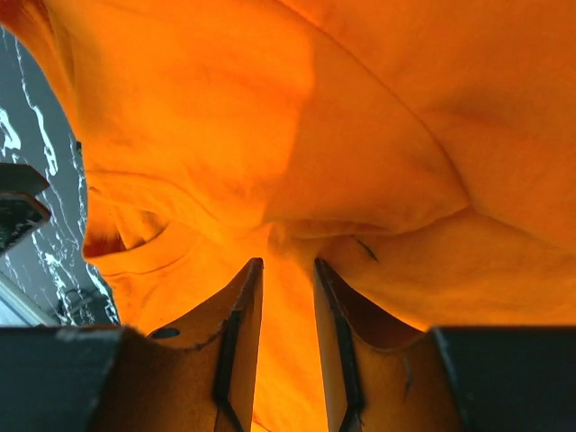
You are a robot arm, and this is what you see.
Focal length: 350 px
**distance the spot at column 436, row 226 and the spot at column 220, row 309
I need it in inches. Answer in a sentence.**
The Euclidean distance from the spot at column 436, row 226 to the spot at column 220, row 309 measures 3.0 inches.

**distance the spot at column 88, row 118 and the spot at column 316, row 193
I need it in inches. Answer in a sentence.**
The Euclidean distance from the spot at column 88, row 118 to the spot at column 316, row 193 measures 4.8 inches.

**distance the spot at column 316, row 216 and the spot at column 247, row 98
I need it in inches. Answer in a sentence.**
The Euclidean distance from the spot at column 316, row 216 to the spot at column 247, row 98 measures 1.9 inches.

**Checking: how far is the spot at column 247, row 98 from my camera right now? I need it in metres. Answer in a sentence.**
In camera coordinates, the spot at column 247, row 98 has a depth of 0.126 metres.

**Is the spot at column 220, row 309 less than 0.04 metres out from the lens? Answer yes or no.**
no

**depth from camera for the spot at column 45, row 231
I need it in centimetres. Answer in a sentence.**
The estimated depth of the spot at column 45, row 231 from the camera is 30.7 centimetres.

